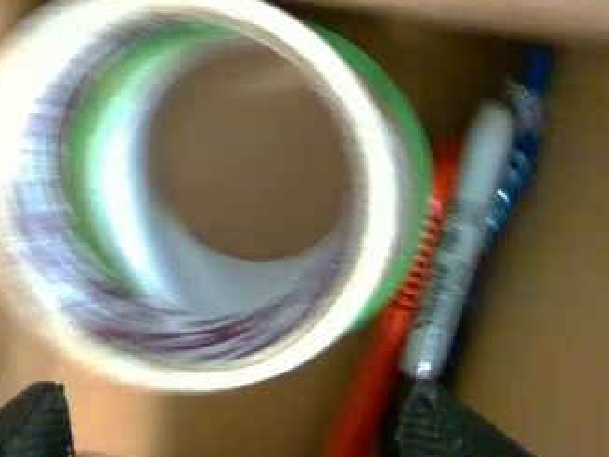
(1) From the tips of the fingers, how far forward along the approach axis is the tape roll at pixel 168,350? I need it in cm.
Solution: Still 4.7 cm.
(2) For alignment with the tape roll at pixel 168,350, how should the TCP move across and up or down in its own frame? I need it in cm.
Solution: It's 1.8 cm left and 2.8 cm down in the gripper's frame.
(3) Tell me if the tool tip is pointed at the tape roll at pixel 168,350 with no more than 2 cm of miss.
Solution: no
